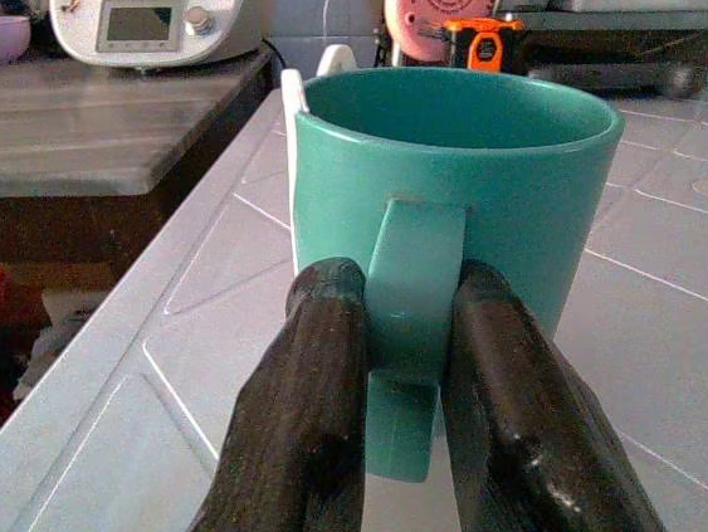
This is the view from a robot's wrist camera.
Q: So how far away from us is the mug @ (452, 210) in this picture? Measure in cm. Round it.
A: 10 centimeters
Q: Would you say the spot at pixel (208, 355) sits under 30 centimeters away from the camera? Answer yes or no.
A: yes
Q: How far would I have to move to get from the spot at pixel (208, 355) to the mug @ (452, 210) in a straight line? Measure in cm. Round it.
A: 14 centimeters
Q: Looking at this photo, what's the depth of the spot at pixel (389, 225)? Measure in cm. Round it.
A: 9 centimeters
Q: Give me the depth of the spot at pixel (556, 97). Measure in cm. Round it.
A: 16 centimeters
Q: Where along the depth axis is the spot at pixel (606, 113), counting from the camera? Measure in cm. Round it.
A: 14 centimeters
